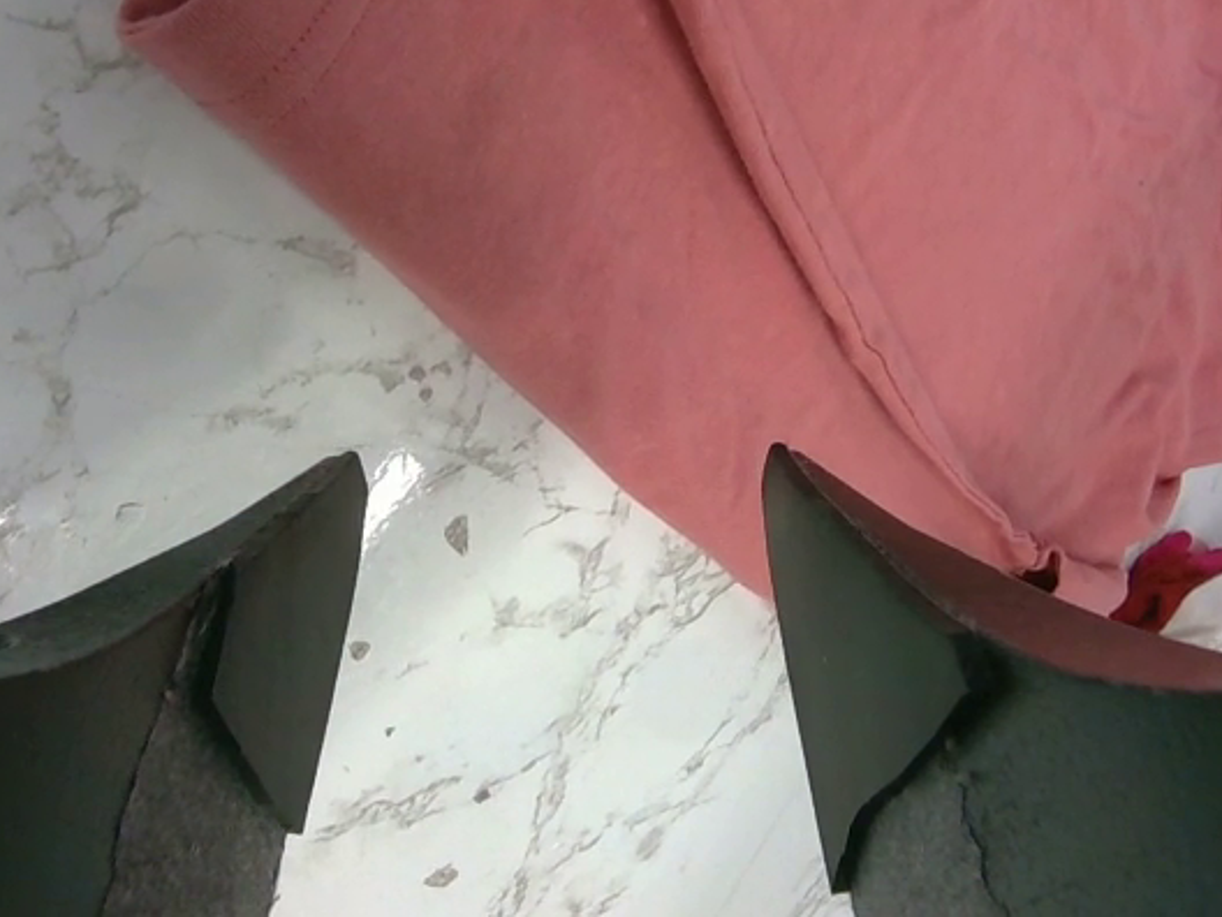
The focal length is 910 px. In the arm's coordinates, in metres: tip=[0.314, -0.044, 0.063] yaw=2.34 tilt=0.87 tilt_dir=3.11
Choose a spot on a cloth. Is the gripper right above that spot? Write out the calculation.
Cloth: at (857, 135)
Spot straight below the gripper: (389, 391)
Offset right in the picture ≈ 0.158 m
Offset up in the picture ≈ 0.044 m
Picture right, in the arm's axes = (cos(yaw), sin(yaw)) = (cos(2.34), sin(2.34)) = (-0.696, 0.718)
Picture up, in the arm's axes = (-sin(yaw), cos(yaw)) = (-0.718, -0.696)
Move = offset right × picture right + offset up × picture up = 0.158 × (-0.696, 0.718) + 0.044 × (-0.718, -0.696) = (-0.142, 0.083) m
New position = tip + move = (0.314, -0.044) + (-0.142, 0.083) = (0.172, 0.039) m
Length of the move = √((-0.142)² + 0.083²) = 0.164 m
Lined up (within 0.02 m)? 0.164 ≥ 0.02, so no
